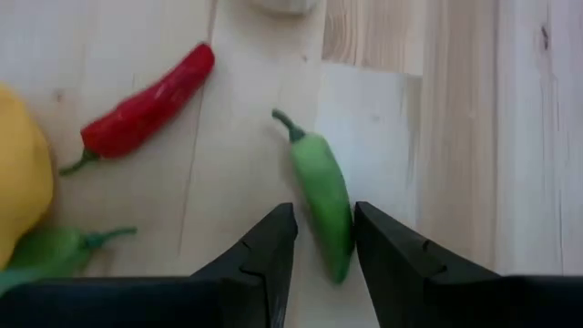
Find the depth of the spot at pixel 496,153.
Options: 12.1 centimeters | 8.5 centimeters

12.1 centimeters

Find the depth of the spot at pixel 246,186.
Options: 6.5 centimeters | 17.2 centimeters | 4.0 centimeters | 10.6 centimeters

10.6 centimeters

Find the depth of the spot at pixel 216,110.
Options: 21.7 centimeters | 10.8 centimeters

10.8 centimeters

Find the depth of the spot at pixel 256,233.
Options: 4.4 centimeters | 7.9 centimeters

7.9 centimeters

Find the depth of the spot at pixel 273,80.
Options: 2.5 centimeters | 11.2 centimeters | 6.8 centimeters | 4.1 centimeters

11.2 centimeters

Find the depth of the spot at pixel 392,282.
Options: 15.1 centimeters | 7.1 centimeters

7.1 centimeters

